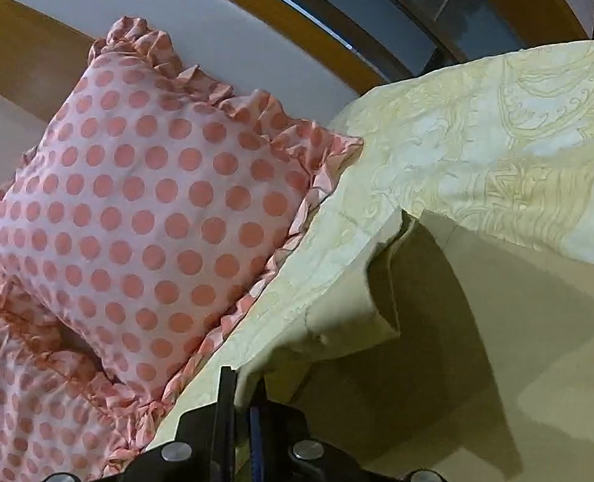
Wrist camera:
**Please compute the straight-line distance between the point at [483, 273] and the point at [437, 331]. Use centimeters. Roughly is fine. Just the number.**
4

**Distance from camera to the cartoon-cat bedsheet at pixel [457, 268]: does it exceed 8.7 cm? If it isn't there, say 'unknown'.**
unknown

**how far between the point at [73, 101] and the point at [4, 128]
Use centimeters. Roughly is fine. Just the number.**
19

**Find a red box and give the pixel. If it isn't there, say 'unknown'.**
unknown

